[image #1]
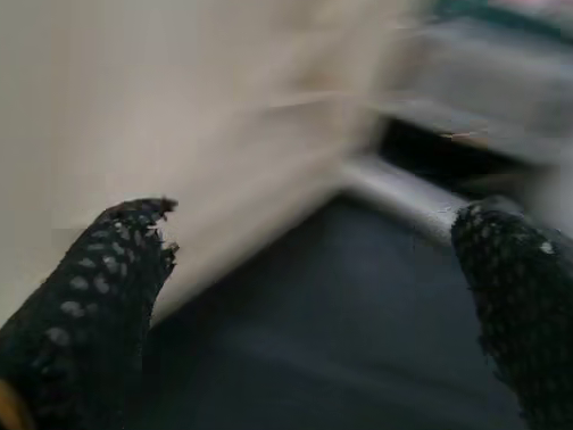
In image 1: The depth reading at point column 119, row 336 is seven centimetres.
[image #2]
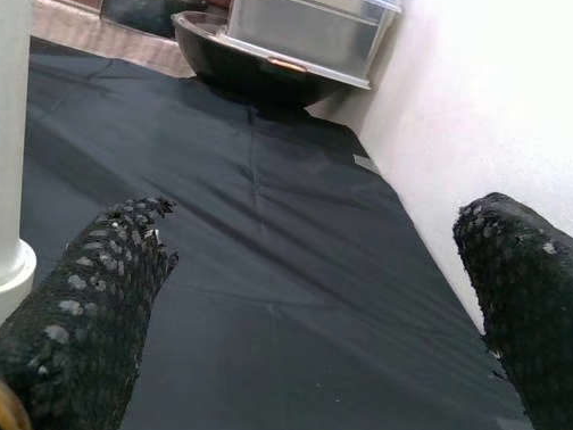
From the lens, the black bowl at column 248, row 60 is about seventy-nine centimetres away.
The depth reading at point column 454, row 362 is thirty-seven centimetres.
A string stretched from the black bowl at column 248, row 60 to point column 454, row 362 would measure sixty centimetres.
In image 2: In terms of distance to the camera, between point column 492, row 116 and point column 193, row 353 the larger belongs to point column 492, row 116.
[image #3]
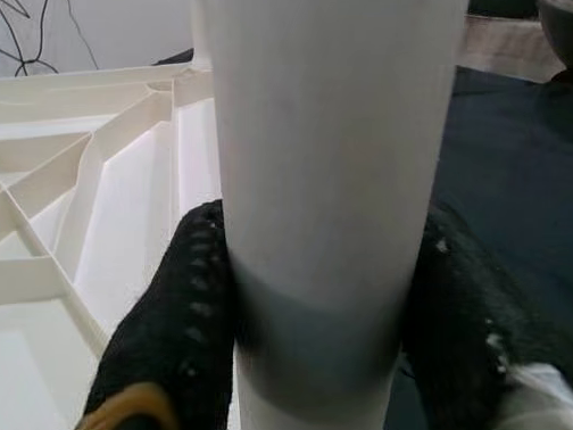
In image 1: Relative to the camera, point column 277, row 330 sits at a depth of thirty-two centimetres.
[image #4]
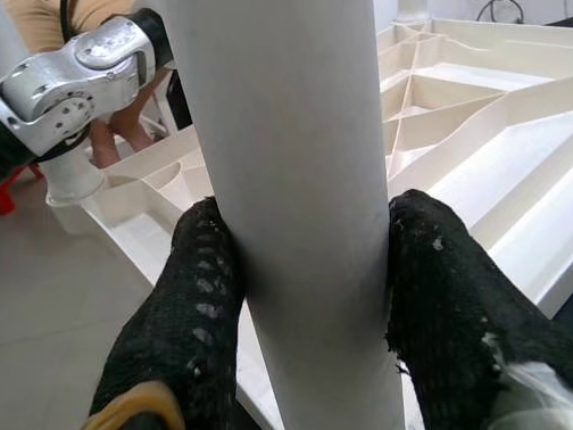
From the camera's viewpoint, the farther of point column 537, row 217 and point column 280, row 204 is point column 537, row 217.
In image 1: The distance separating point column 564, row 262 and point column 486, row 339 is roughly two centimetres.
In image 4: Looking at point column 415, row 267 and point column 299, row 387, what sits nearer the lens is point column 415, row 267.
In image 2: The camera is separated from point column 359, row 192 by sixty-three centimetres.
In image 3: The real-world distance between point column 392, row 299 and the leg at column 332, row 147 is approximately three centimetres.
